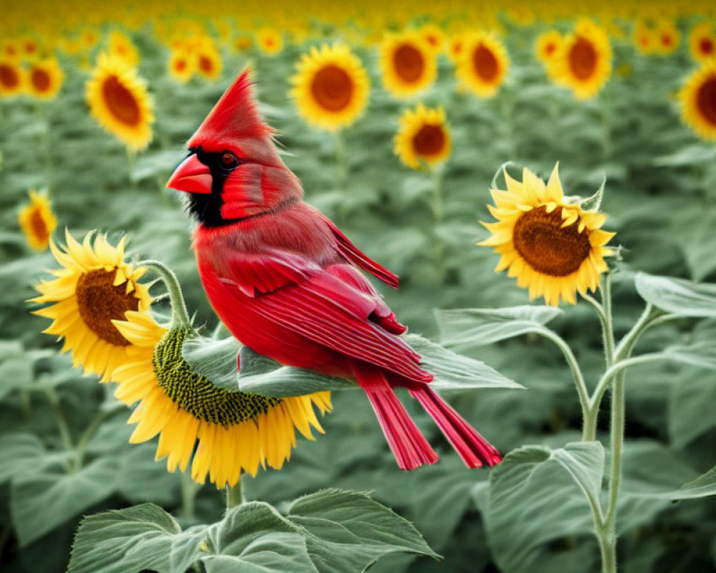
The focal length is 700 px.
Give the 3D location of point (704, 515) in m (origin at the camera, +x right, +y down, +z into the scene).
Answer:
(0.62, 0.41, 1.26)

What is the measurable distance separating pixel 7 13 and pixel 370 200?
133 inches

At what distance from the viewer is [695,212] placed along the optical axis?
1935 millimetres

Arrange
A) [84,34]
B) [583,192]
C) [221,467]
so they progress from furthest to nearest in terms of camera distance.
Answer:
[84,34]
[583,192]
[221,467]

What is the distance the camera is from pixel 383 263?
1.97 metres

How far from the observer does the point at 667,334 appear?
60.8 inches

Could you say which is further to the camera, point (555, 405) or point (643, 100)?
point (643, 100)

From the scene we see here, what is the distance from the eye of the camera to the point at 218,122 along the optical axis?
427 mm

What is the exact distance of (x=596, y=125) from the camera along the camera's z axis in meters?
2.82

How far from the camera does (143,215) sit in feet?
6.24

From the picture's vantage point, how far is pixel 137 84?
52.0 inches

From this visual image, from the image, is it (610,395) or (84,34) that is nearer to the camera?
(610,395)

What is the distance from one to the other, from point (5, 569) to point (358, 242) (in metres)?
1.11

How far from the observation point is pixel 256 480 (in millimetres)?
1387

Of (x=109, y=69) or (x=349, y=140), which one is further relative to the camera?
(x=349, y=140)

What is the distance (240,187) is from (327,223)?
0.06 m

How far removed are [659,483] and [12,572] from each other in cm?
122

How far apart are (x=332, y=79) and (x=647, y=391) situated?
1.09m

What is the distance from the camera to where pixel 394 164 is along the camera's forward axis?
261cm

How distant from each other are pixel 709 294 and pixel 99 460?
1.04m

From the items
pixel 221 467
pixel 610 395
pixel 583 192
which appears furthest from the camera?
pixel 583 192

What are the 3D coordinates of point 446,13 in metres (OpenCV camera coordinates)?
(0.59, -1.80, 4.64)

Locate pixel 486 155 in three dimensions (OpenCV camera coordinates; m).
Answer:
(0.45, -0.46, 2.45)
